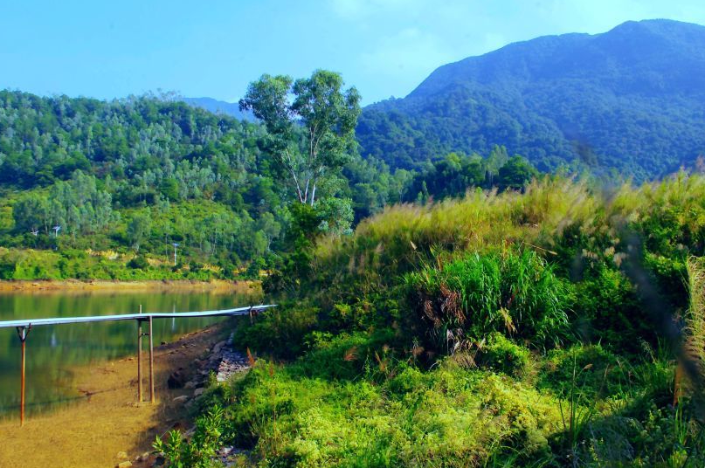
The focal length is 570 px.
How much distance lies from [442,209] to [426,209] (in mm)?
510

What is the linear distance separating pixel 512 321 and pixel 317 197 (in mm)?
22244

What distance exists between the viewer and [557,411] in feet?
14.4

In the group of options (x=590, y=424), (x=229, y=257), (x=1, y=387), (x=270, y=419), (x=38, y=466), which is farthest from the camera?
(x=229, y=257)

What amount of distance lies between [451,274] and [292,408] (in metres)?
2.39

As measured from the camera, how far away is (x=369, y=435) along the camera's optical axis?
475cm

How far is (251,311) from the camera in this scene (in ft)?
42.9

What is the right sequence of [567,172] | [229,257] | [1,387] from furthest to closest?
[229,257] > [1,387] > [567,172]

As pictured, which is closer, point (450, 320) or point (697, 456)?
point (697, 456)

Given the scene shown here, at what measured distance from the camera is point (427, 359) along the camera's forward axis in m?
6.40

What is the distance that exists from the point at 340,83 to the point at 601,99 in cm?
1125

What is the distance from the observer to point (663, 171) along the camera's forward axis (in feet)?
29.1

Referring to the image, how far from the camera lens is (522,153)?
2056 centimetres

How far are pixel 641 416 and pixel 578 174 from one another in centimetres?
554

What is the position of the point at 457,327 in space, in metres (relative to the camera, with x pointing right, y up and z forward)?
(1.18, -1.05, 6.36)

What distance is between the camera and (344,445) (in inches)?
182

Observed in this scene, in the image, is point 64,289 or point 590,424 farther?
point 64,289

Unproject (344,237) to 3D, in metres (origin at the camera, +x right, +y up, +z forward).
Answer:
(-0.16, -0.07, 12.29)

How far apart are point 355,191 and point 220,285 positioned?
25.6 metres

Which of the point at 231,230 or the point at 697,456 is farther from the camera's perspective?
the point at 231,230

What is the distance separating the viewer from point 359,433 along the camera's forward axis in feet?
16.0

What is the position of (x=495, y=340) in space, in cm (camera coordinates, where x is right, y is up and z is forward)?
(156, -116, 617)

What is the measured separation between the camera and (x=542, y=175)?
10.3 m
